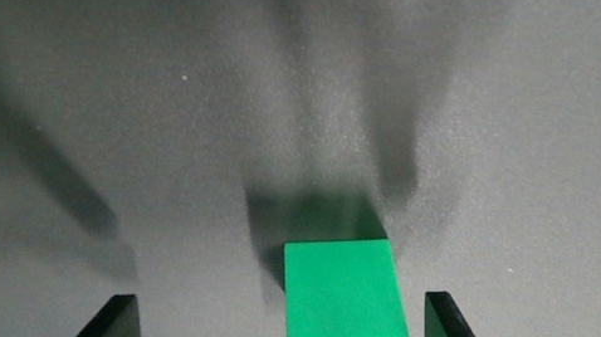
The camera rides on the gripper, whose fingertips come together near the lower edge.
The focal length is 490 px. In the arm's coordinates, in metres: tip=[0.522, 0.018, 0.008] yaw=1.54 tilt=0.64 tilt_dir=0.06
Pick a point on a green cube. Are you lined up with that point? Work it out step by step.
Green cube: pixel (342, 309)
Where the gripper would land, going straight down: (283, 325)
Gap right in the picture ≈ 0.018 m
Gap up in the picture ≈ 0.022 m
Picture right, in the arm's axes = (cos(yaw), sin(yaw)) = (cos(1.54), sin(1.54)) = (0.031, 1.000)
Picture up, in the arm's axes = (-sin(yaw), cos(yaw)) = (-1.000, 0.031)
Move = gap right × picture right + gap up × picture up = 0.018 × (0.031, 1.000) + 0.022 × (-1.000, 0.031) = (-0.021, 0.019) m
Goal = tip + move = (0.522, 0.018) + (-0.021, 0.019) = (0.501, 0.037) m
Distance to move = √((-0.021)² + 0.019²) = 0.028 m
Lined up (within 0.02 m)? 0.028 ≥ 0.02, so no
